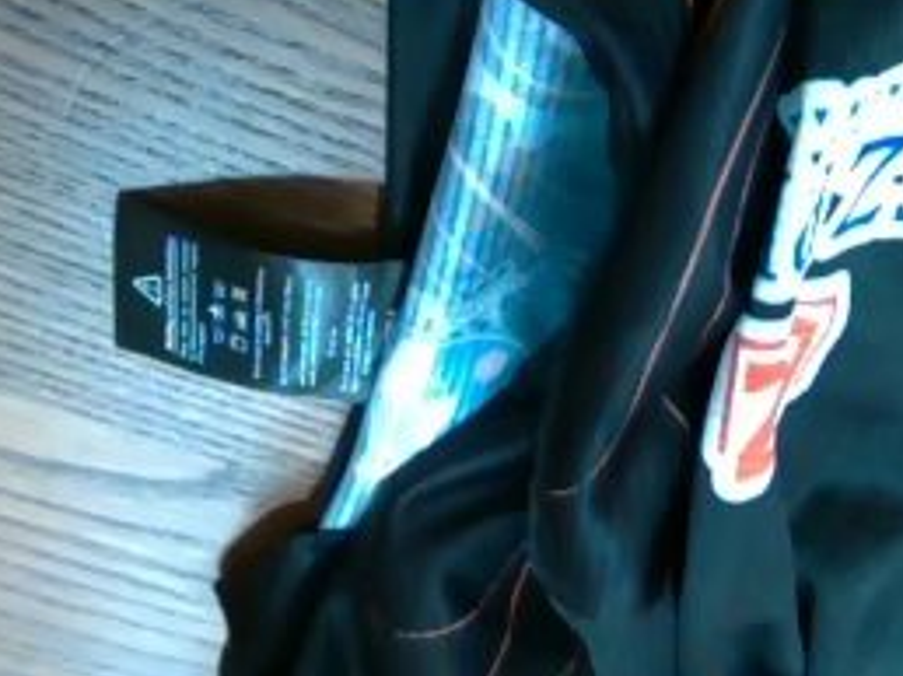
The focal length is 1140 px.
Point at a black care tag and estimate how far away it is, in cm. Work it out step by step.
Pixel: (267, 320)
Edges: (117, 269), (388, 342)
Apparent size = sqrt((388 - 117)^2 + (342 - 269)^2) = 281 px
True size: about 4.4 cm
Distance from the camera = focal length * true size / apparent size = 1140 * 4.4 / 281 = 17.9 cm
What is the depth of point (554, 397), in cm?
15.1
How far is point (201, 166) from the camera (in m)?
0.169
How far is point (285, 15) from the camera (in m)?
0.154
